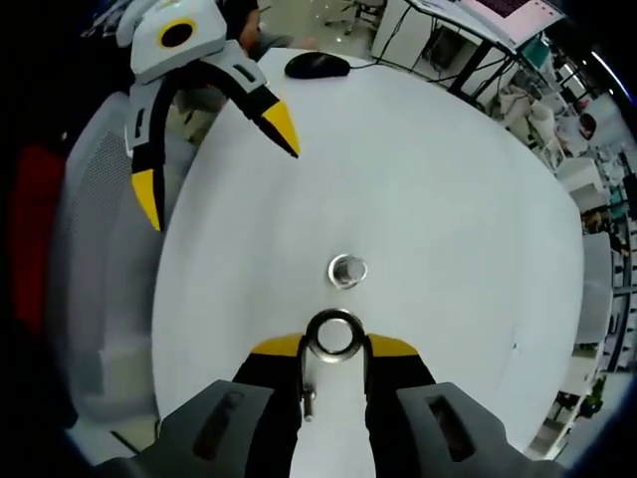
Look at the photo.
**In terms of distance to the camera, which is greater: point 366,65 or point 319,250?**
point 366,65

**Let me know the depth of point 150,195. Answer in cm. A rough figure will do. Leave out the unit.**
12

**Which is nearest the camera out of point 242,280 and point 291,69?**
point 242,280

